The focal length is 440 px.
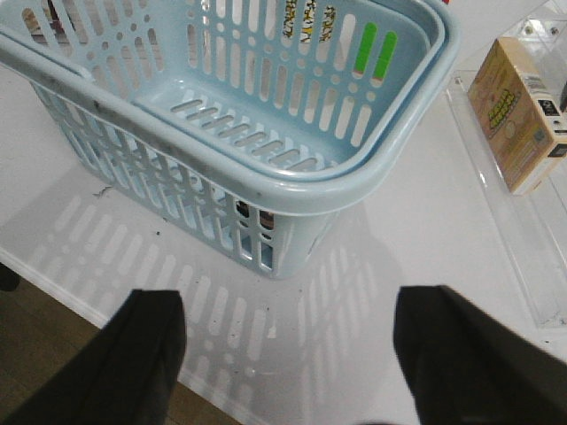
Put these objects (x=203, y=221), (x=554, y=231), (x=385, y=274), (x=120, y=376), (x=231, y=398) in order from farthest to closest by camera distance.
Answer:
(x=554, y=231) → (x=385, y=274) → (x=203, y=221) → (x=231, y=398) → (x=120, y=376)

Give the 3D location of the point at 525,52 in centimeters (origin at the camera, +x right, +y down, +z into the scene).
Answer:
(25.8, -15.8, 46.4)

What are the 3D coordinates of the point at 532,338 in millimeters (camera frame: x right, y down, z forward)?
(218, 118, 380)

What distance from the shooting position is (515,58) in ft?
1.504

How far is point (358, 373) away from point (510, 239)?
0.210m

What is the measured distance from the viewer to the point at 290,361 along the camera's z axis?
0.354 m

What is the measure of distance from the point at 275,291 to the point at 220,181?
180 millimetres

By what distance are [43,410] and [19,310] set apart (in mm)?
1235

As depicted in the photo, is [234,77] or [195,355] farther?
[234,77]

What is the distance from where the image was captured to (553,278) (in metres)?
0.415

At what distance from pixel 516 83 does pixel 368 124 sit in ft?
0.537

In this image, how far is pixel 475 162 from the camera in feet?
1.605

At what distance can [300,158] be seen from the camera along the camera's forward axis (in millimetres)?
464

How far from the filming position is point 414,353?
0.320 ft

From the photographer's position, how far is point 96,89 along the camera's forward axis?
25.0cm

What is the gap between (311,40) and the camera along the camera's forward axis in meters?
0.394

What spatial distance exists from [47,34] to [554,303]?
492mm

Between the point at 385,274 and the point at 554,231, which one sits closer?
the point at 385,274

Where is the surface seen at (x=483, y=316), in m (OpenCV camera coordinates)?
(0.042, 0.024, 0.092)

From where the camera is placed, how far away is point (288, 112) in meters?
0.468

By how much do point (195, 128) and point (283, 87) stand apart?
0.254 m

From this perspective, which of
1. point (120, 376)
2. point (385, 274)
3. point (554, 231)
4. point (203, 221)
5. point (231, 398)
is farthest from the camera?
point (554, 231)
